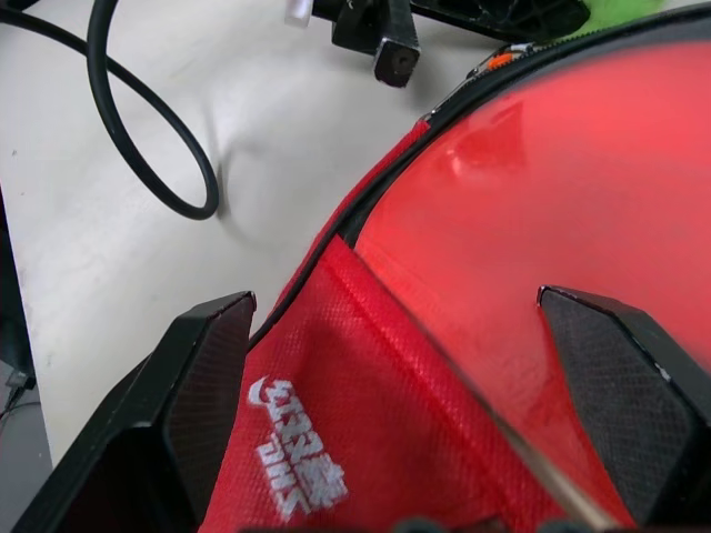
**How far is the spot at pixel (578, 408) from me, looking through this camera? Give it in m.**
The z-distance from the camera to the spot at pixel (578, 408) is 0.089m.

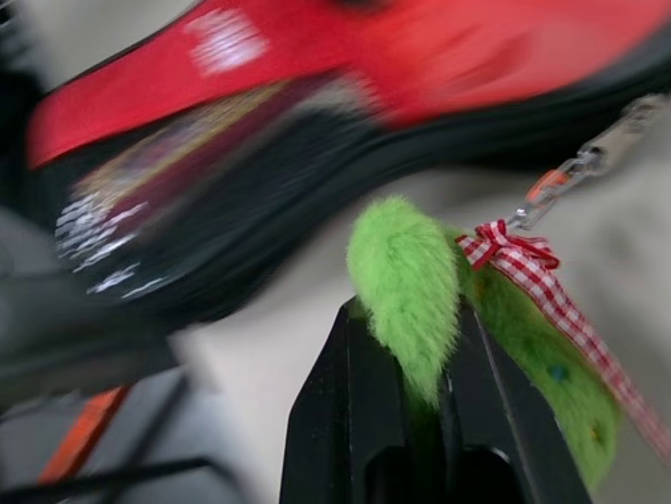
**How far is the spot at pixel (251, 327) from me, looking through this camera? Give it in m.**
The z-distance from the camera to the spot at pixel (251, 327) is 0.157m.

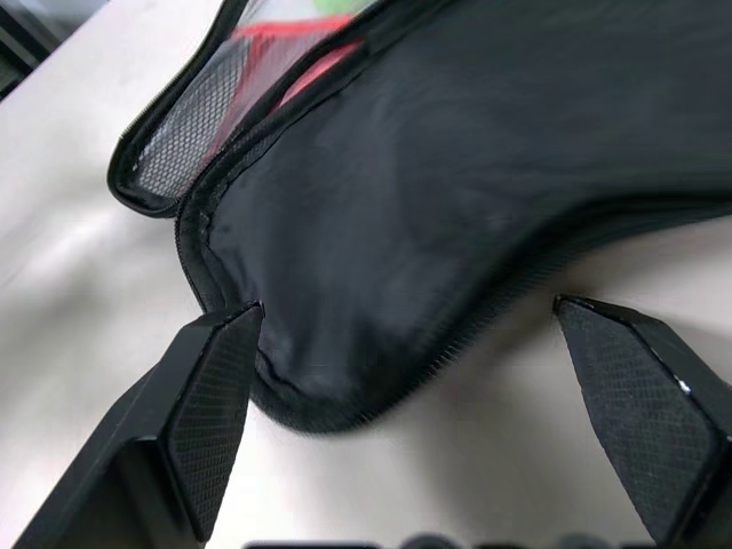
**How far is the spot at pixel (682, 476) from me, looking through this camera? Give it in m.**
The z-distance from the camera to the spot at pixel (682, 476) is 0.065m.

